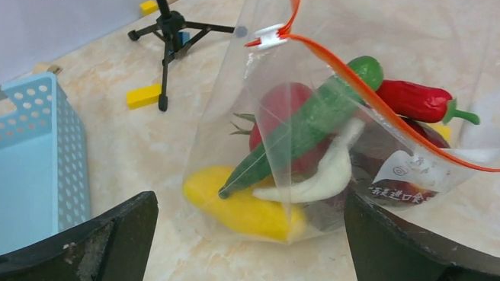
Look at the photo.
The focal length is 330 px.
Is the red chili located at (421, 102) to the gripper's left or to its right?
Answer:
right
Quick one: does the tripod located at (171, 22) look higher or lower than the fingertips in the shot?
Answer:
higher
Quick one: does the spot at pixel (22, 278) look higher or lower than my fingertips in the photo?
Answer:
lower
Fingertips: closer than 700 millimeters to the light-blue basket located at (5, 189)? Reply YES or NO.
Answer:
YES
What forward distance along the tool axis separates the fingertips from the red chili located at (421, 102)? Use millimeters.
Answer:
95 millimeters
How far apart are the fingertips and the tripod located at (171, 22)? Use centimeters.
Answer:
38 centimeters
